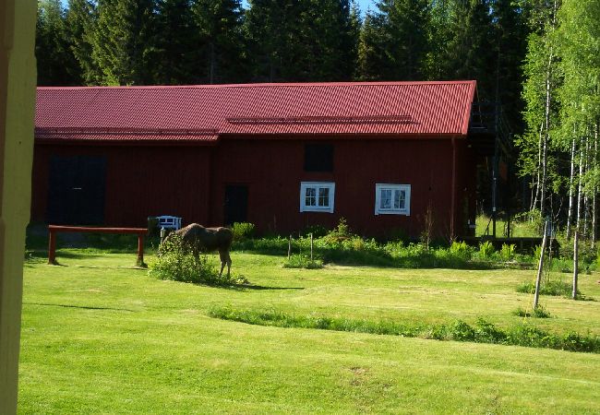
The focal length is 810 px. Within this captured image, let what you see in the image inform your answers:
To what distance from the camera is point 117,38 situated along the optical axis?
53719 millimetres

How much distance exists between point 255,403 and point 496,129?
79.0 ft

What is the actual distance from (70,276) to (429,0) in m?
48.4

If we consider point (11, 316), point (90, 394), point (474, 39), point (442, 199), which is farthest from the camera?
point (474, 39)

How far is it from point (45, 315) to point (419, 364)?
506cm

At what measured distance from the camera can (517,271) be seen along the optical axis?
22.5 metres

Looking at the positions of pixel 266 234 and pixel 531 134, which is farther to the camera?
pixel 531 134

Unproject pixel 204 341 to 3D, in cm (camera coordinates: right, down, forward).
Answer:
(-116, 164, 991)

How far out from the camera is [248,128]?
105ft

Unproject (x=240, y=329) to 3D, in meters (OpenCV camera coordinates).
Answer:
(-0.81, 1.67, 11.08)

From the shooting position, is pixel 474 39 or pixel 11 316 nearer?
pixel 11 316

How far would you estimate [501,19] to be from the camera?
5162 cm

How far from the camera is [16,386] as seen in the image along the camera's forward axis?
1.48 m

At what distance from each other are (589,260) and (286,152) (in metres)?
12.0

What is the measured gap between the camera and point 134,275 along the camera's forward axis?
17.7 m

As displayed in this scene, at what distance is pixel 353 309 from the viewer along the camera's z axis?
545 inches

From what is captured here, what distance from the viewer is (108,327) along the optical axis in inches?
408

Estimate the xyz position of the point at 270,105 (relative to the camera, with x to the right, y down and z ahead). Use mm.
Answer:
(-1243, -4225, 33688)

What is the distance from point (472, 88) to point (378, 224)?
22.0 ft

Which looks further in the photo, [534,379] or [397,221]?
[397,221]

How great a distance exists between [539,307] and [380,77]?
136 feet

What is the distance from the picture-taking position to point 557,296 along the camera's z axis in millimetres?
17141

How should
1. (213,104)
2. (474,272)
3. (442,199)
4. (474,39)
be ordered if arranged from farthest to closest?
(474,39) > (213,104) > (442,199) > (474,272)
